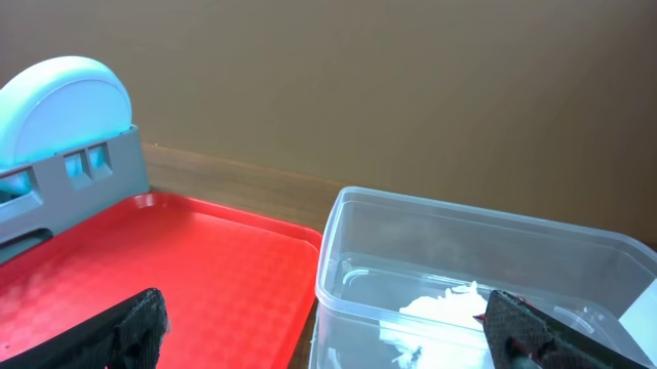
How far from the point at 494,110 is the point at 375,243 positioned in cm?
32.6

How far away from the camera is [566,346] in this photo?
6.4 centimetres

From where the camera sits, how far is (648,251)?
31.6 cm

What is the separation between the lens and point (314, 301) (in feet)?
1.114

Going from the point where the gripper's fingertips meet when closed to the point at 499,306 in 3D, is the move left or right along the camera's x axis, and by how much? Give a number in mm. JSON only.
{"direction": "right", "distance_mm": 46}

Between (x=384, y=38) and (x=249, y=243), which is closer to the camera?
(x=249, y=243)

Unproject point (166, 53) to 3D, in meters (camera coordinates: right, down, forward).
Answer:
(-0.300, -0.245, 0.626)

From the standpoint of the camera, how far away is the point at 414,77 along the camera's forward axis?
21.56 inches

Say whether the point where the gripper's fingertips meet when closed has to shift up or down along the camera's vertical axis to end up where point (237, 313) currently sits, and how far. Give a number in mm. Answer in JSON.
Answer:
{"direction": "down", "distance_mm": 91}

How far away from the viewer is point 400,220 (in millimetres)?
372

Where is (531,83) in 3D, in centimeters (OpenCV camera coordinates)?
(32.0, -15.5, 51.4)

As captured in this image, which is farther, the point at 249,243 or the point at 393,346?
the point at 249,243

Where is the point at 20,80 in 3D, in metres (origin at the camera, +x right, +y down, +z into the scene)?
(-0.301, -0.101, 0.325)

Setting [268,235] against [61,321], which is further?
[268,235]

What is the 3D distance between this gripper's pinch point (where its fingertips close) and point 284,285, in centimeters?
28.3

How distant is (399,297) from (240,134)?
44.7cm

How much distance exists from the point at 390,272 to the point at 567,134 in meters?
0.387

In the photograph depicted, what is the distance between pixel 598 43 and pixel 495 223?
0.344 meters

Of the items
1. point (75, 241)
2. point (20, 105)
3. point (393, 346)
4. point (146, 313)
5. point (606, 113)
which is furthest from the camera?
point (606, 113)

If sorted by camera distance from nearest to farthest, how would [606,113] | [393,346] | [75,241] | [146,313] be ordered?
[146,313], [393,346], [75,241], [606,113]

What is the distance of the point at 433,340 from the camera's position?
20.6 cm

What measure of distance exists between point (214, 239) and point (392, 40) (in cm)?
40.5

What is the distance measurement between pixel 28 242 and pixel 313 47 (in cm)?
46.8

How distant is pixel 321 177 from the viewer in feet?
2.125

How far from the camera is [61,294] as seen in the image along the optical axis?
0.313 meters

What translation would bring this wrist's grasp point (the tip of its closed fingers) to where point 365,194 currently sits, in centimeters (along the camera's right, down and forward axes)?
(4.4, -2.3, 26.8)

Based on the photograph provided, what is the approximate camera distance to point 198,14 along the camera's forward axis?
22.94 inches
